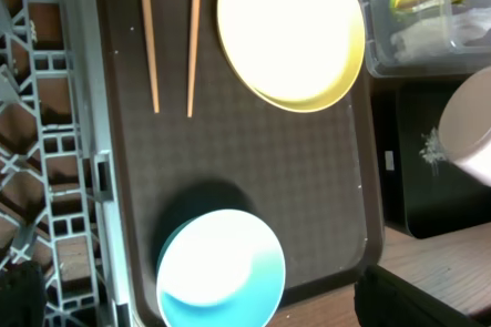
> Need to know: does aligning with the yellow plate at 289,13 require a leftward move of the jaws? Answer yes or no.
No.
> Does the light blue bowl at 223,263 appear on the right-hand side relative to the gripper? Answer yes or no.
Yes.
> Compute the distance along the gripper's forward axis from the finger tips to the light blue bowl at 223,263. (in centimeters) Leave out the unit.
19.8
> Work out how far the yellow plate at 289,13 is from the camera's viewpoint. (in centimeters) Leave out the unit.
39.3
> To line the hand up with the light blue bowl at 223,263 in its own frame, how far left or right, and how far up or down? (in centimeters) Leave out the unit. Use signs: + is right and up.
2.1, -17.7
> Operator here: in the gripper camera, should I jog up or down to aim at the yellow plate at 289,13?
up
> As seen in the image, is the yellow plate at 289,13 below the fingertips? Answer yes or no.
No.
